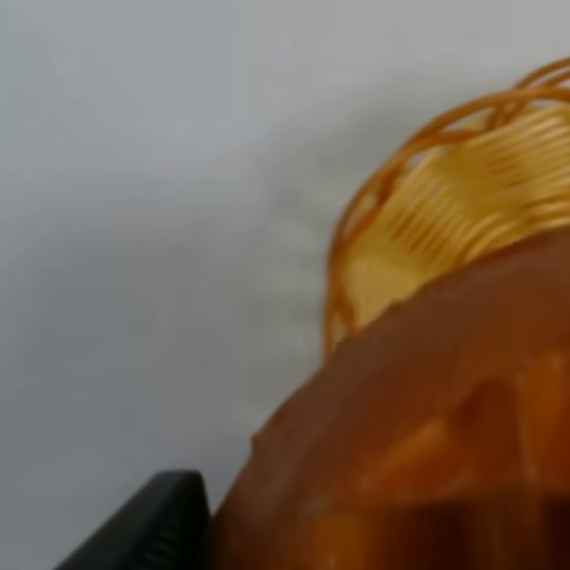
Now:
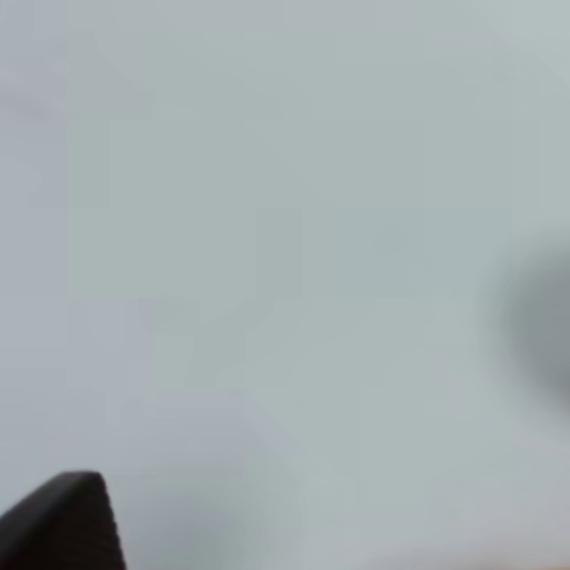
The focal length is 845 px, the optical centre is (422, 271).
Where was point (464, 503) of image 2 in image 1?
[558, 44]
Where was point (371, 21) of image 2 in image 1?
out of view
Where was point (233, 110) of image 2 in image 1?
out of view
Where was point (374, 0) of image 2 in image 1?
out of view
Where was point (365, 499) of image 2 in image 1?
[443, 31]
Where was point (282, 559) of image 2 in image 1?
[346, 91]
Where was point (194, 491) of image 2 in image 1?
[241, 7]
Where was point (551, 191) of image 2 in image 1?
out of view
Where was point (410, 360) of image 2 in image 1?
out of view
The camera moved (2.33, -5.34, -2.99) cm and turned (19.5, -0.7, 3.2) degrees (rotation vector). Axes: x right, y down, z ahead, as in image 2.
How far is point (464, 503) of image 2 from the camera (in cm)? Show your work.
In image 1: (558, 44)
Lens distortion: small
With the camera's turn undone = (558, 44) rotated by (-19.5, 0.7, -3.2) degrees = (560, 329)
Disparity in y = 329 - 503 = -174 px
Pixels from centre = 329 - 271 = 58 px
Depth = (focal length * move down - pixels from centre * move ahead) / disparity = (845 * (-5.34) - 58 * (-2.99)) / (-174) = (-4512.3 - (-173.42)) / (-174) = -4338.88 / (-174) = 24.9 cm
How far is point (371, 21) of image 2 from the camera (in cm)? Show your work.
In image 1: out of view, so can't triangulate
Estimated depth ~ 31.5 cm
